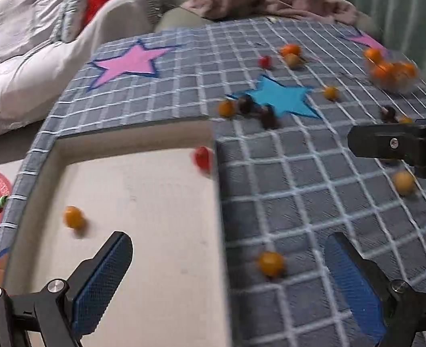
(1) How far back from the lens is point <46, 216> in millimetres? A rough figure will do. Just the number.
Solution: 238
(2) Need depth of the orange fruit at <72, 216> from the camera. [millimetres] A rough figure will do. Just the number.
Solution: 215
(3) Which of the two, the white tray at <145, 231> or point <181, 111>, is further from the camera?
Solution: point <181, 111>
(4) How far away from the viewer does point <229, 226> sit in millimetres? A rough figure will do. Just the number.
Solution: 221
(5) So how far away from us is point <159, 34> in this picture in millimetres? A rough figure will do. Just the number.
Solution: 575
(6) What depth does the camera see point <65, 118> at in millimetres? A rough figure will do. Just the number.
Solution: 366
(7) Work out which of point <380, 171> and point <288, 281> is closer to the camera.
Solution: point <288, 281>
